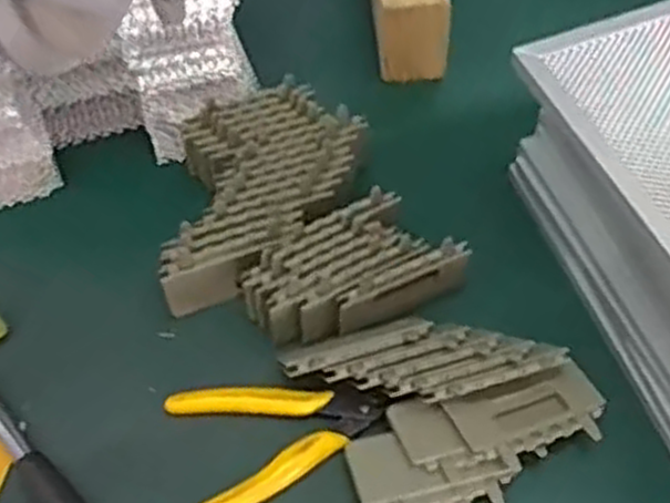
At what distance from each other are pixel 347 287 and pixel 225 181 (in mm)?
106

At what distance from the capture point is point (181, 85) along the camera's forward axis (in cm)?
56.9

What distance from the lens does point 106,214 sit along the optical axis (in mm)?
582

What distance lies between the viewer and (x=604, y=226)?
50.9cm

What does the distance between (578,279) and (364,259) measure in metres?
0.140

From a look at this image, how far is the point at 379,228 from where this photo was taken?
1.657ft

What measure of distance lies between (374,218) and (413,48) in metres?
0.165

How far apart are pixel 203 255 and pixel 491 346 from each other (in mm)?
171

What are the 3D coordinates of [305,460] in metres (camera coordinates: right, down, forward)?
(-0.015, 0.113, 0.460)

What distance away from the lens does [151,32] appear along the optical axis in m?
0.536

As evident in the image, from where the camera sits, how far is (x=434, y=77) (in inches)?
25.36

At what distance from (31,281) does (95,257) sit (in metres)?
0.043

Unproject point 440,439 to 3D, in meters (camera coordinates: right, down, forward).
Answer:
(0.057, 0.101, 0.454)

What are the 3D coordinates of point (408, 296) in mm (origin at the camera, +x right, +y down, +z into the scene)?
(44, 28, 512)

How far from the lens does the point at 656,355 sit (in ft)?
1.546

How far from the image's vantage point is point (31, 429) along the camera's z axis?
491 mm

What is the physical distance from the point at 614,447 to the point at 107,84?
1.300 feet

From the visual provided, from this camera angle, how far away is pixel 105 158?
611 mm
